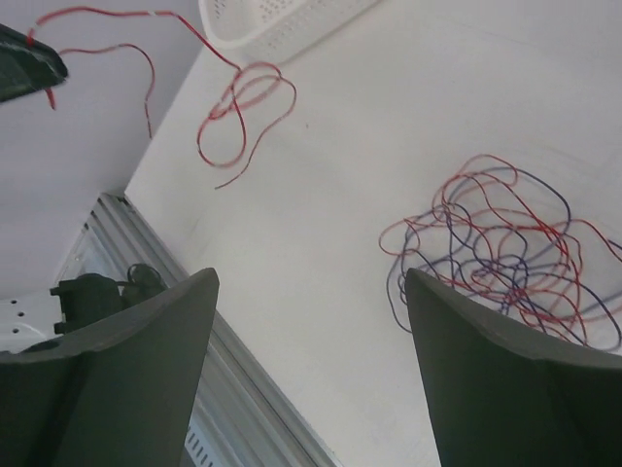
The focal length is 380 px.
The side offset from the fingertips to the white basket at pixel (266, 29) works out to 2.1 in left.
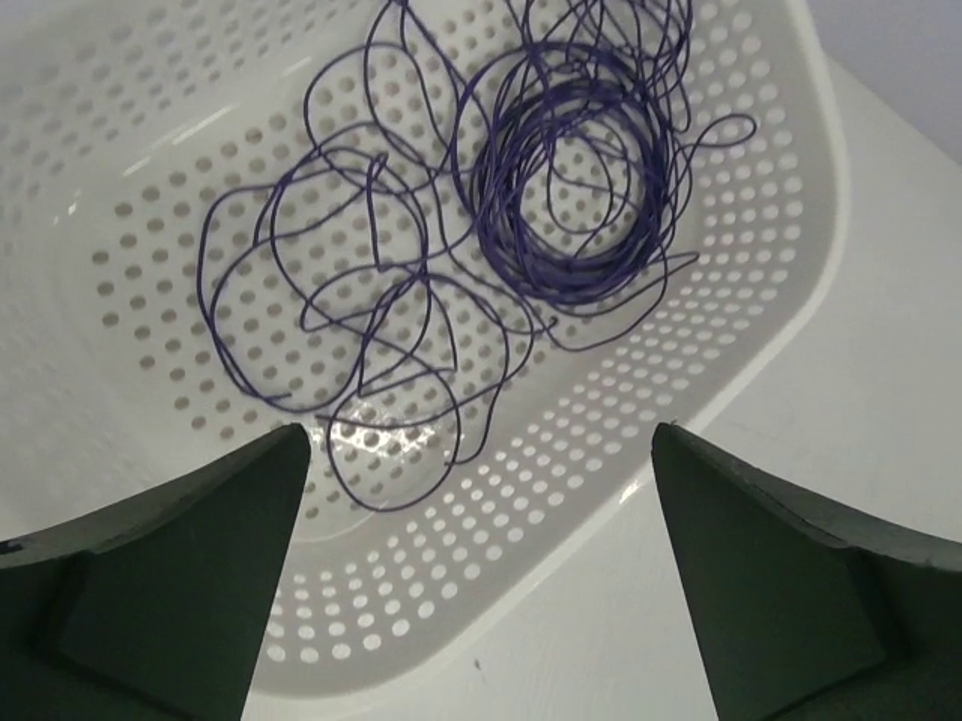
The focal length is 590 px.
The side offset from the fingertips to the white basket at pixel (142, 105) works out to 4.9 in left.
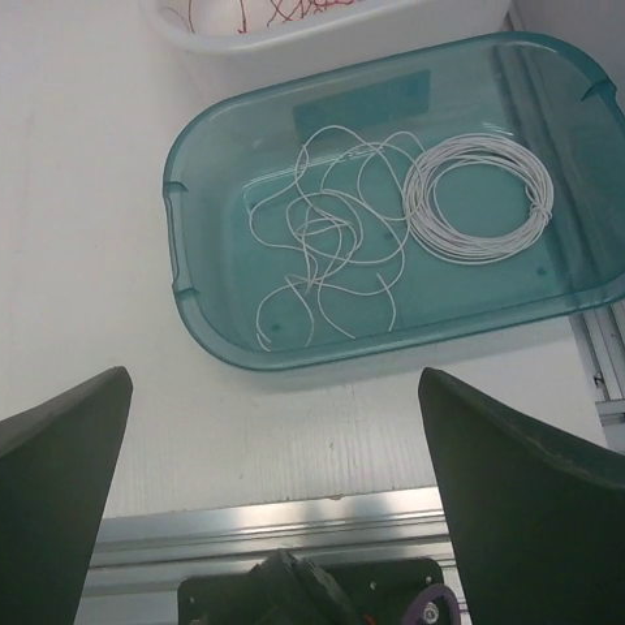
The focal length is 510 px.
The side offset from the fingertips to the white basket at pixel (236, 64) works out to 1.2 in left.
